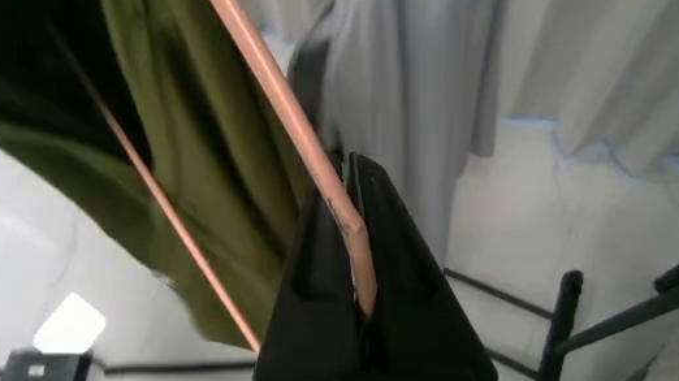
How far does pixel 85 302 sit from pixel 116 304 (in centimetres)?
9.7

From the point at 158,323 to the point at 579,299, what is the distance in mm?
1054

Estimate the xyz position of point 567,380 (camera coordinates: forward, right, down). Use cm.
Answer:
(95.7, 50.0, 41.7)

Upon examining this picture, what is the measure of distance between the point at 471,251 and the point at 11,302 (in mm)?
1294

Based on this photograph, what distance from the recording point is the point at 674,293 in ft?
1.915

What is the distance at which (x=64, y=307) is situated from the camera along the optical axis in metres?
1.118

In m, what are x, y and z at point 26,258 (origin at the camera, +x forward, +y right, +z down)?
(1.201, -0.952, 0.206)

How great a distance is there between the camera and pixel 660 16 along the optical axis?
2.749ft

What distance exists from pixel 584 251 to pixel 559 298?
0.491ft

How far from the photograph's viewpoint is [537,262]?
3.556 feet

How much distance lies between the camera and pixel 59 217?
1270mm

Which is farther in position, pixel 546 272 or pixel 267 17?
pixel 267 17

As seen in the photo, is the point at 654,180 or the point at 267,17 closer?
the point at 654,180

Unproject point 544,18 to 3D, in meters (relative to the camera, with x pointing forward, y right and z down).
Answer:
(1.005, 0.481, -0.405)

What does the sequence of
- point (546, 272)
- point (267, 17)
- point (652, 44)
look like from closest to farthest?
1. point (652, 44)
2. point (546, 272)
3. point (267, 17)

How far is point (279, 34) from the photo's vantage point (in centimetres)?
156.8

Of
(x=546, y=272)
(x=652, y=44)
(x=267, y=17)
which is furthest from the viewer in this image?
(x=267, y=17)

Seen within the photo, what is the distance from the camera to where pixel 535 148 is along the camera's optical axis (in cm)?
125.4

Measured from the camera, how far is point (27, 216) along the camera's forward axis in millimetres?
1278

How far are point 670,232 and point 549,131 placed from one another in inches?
15.33

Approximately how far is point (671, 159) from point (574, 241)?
1.242 feet

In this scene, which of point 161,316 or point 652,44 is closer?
point 652,44

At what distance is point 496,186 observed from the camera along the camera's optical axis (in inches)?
47.38
